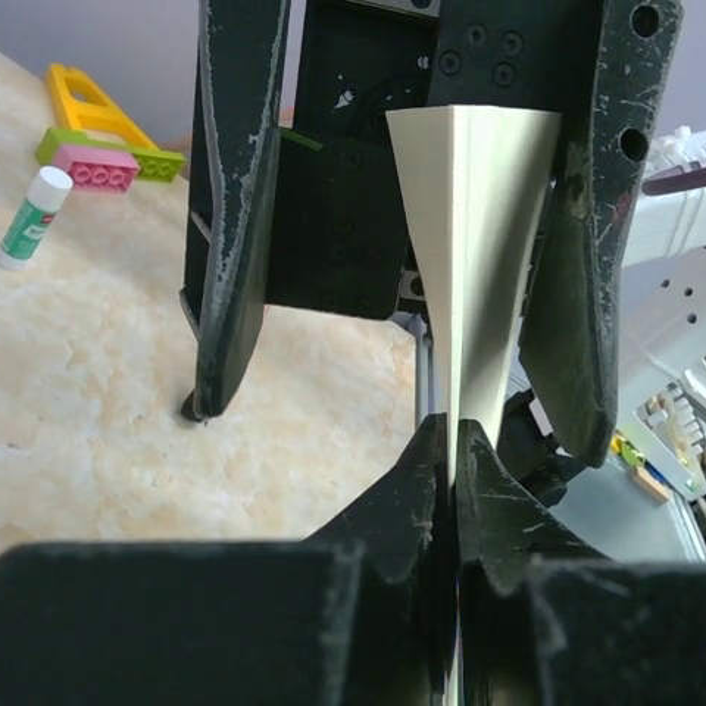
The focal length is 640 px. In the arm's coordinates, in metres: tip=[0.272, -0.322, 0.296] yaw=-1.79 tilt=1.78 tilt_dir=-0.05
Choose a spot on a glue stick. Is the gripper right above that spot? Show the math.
Glue stick: pixel (52, 183)
Going straight down, the gripper lands at: (450, 435)
Gap right in the image ≈ -0.174 m
Gap up in the image ≈ 0.285 m
Image right, in the arm's axes = (cos(yaw), sin(yaw)) = (cos(-1.79), sin(-1.79)) = (-0.217, -0.976)
Image up, in the arm's axes = (-sin(yaw), cos(yaw)) = (0.976, -0.217)
Move = gap right · image right + gap up · image up = -0.174 · (-0.217, -0.976) + 0.285 · (0.976, -0.217) = (0.316, 0.108) m
Target = tip + move = (0.272, -0.322) + (0.316, 0.108) = (0.588, -0.214) m
Length of the move = √(0.316² + 0.108²) = 0.334 m
Lined up (within 0.02 m)? 0.334 ≥ 0.02, so no
